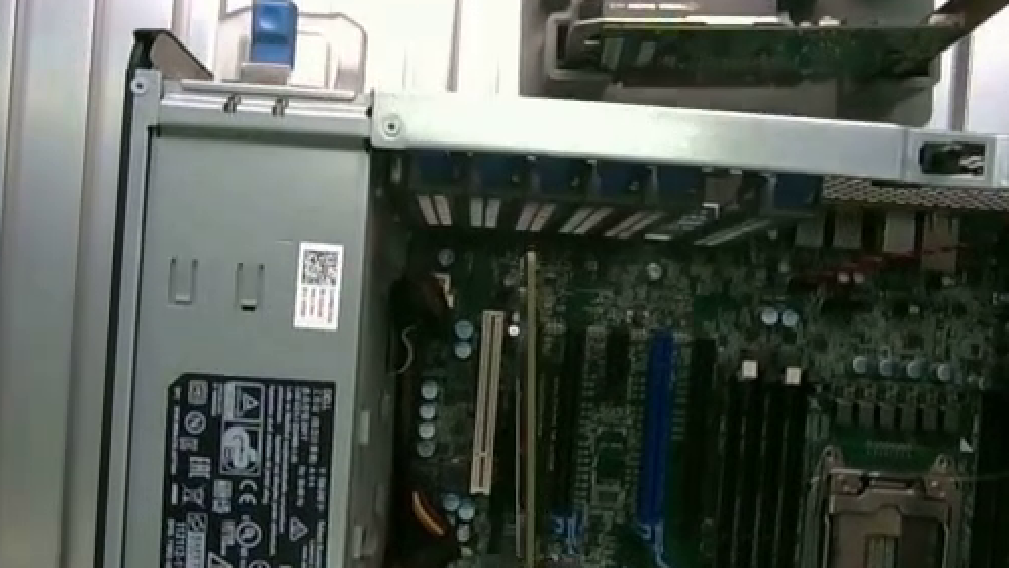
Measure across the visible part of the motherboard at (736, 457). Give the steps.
Actual span ≈ 27.5 cm
Opposite edges: (415, 448), (981, 464)
Span in pixels = sqrt((981 - 415)^2 + (464 - 448)^2) = 566 px
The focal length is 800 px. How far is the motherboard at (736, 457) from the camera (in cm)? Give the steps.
Distance from the camera = focal length * actual span / span in pixels = 800 * 27.5 / 566 = 38.9 cm
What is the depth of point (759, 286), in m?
0.384
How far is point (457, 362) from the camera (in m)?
0.380
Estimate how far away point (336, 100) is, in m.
0.236
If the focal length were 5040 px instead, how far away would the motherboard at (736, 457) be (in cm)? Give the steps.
Distance from the camera = focal length * actual span / span in pixels = 5040 * 27.5 / 566 = 244.9 cm
